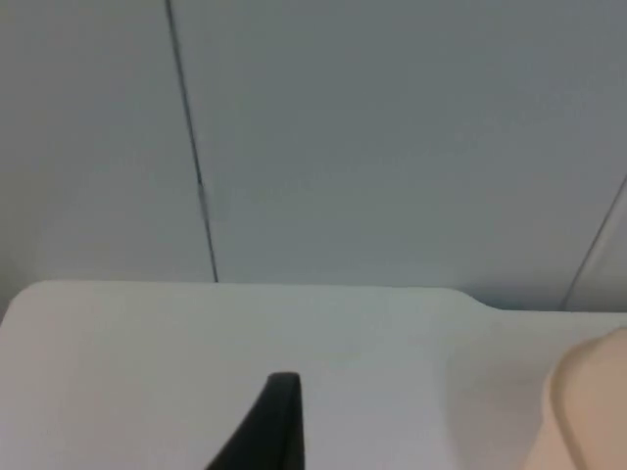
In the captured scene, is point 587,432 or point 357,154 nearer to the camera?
point 587,432

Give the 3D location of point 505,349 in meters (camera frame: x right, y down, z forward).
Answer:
(0.192, 0.106, 0.618)

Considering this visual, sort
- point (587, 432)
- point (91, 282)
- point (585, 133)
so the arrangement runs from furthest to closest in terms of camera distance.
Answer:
point (91, 282), point (585, 133), point (587, 432)

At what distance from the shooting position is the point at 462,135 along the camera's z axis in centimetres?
51.7

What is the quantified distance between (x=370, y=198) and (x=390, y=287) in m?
0.137

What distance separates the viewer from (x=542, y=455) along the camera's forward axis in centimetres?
45.5

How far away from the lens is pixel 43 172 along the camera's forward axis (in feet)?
1.805

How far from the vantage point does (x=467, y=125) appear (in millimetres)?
510

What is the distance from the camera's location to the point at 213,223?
0.598m

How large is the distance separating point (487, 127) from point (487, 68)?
58 mm

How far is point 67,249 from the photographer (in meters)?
0.627

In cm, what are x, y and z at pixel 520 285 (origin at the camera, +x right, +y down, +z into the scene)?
(22.5, 4.4, 66.7)

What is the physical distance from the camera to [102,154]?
533 mm

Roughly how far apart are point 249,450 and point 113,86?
1.484ft

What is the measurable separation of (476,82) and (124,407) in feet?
1.366

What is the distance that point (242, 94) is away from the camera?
48.7cm

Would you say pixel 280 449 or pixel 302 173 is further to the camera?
pixel 302 173

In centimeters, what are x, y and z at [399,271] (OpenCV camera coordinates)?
(8.9, 2.8, 65.2)

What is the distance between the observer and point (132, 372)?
58.0 centimetres

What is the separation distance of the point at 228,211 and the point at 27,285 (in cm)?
26.0

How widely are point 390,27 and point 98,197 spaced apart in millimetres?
312

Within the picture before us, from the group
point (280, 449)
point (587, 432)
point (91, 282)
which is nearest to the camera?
point (280, 449)

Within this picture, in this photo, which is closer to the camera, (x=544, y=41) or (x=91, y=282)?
(x=544, y=41)
